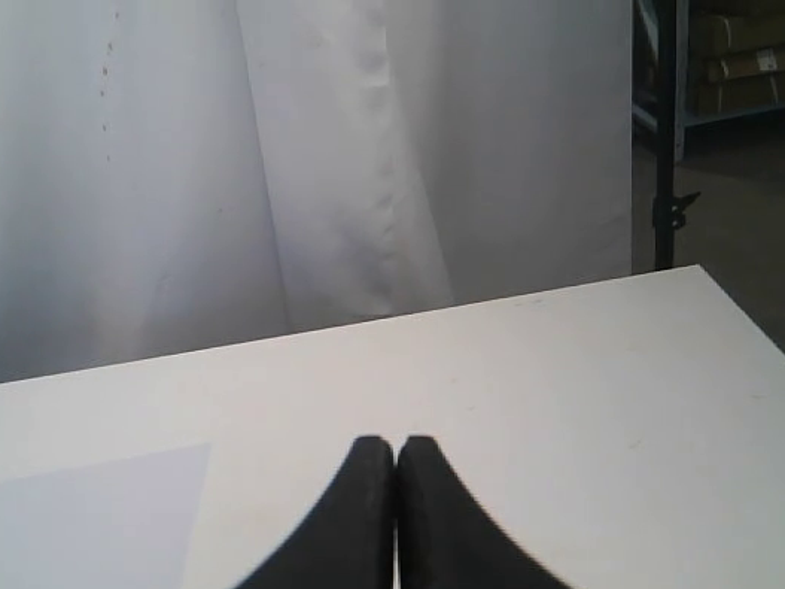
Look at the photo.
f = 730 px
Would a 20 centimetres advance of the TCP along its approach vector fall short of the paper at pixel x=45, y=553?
Yes.
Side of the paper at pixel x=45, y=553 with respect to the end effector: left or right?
left
